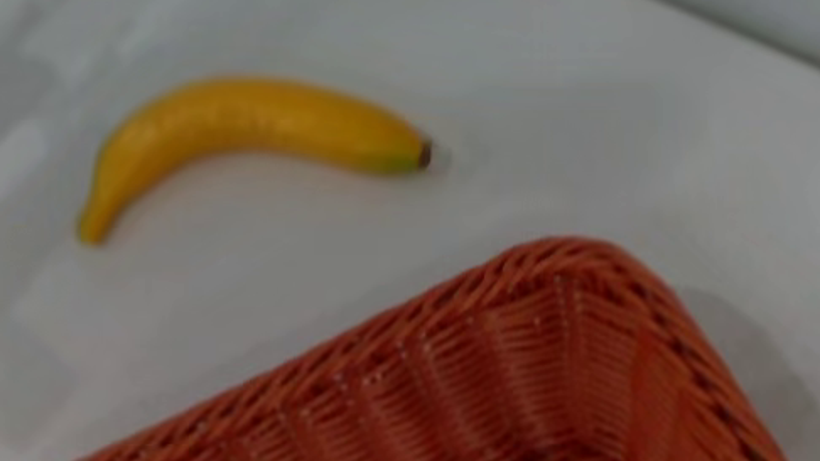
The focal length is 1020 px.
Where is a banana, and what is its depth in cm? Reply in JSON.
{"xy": [248, 134], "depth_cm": 50.6}
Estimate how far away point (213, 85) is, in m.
0.51
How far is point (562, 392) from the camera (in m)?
0.37
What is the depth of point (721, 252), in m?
0.42
